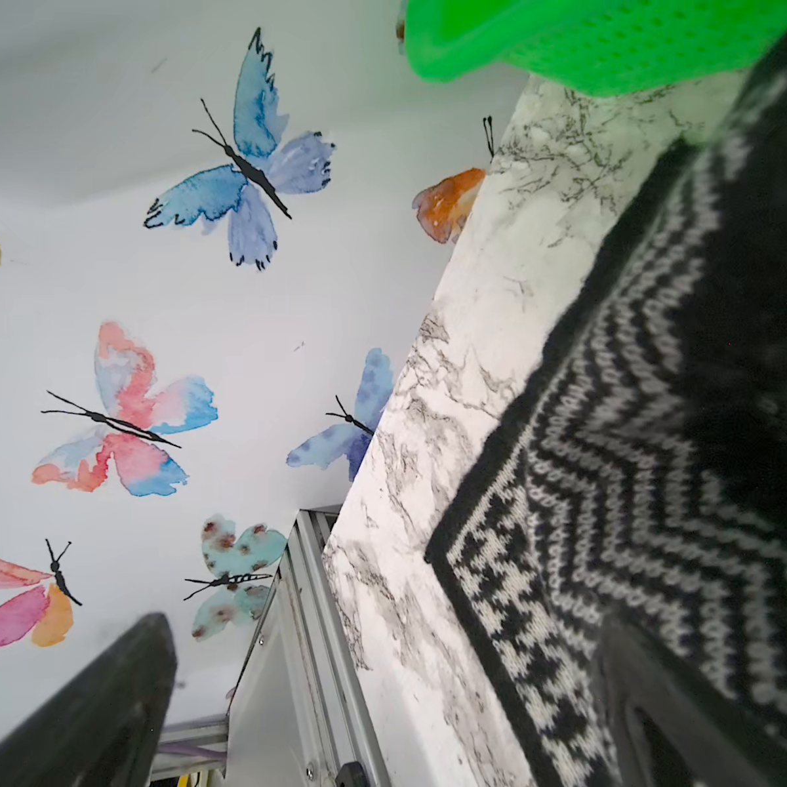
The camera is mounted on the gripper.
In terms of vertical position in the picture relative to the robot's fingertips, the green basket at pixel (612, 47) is further up.
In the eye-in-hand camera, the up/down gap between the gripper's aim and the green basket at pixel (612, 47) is 123 millimetres up.
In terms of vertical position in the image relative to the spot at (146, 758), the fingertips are further up.
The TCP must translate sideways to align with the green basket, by 91 millimetres right.
